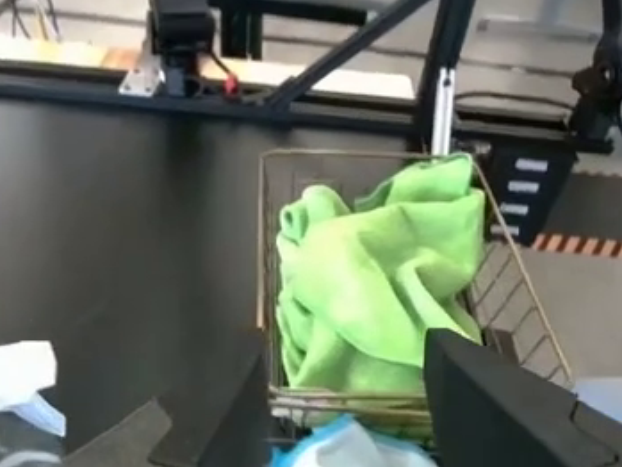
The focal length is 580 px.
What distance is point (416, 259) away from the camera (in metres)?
0.48

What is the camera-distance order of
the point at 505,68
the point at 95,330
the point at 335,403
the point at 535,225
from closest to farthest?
the point at 335,403, the point at 95,330, the point at 535,225, the point at 505,68

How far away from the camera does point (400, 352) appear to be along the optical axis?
41.4cm

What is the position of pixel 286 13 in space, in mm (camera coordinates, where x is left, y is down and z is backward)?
(48, -410, -1088)

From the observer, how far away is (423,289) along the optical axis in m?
0.45

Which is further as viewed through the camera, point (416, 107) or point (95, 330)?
point (416, 107)

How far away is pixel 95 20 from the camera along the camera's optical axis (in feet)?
9.76

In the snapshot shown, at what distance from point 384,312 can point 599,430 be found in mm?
369

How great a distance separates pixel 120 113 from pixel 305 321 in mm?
520

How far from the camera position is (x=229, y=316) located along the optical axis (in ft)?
1.87

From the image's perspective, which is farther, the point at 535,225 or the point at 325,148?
the point at 535,225

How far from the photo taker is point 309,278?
17.84 inches

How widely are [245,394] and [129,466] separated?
23 millimetres

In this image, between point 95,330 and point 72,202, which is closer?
point 95,330

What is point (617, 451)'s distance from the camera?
6.2cm

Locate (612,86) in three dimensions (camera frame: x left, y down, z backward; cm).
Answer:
(-40.9, -19.9, -79.8)

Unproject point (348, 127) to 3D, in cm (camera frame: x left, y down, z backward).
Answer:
(-5.4, -15.6, -86.0)

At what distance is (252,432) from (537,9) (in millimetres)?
3934

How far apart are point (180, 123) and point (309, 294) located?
46.3cm

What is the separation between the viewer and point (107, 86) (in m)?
0.86

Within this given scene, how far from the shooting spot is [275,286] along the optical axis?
0.60m

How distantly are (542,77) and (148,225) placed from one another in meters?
2.91

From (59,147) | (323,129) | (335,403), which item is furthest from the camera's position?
(323,129)
